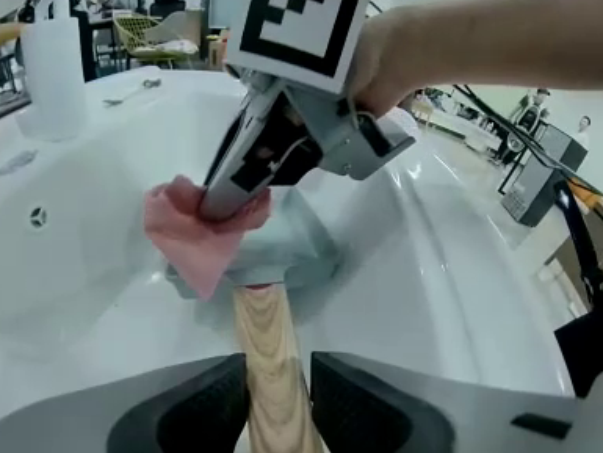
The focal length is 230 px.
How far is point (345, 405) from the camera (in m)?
0.078
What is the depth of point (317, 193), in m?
0.341
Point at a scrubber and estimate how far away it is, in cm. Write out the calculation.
Location: (187, 235)
Opposite edges: (155, 186), (238, 247)
Span in pixels = √((238 − 155)² + (247 − 186)²) = 103 px
Actual span ≈ 8.6 cm
Depth = focal length × actual span ÷ span in pixels = 230 × 8.6 ÷ 103 = 19.2 cm
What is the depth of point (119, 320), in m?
0.212
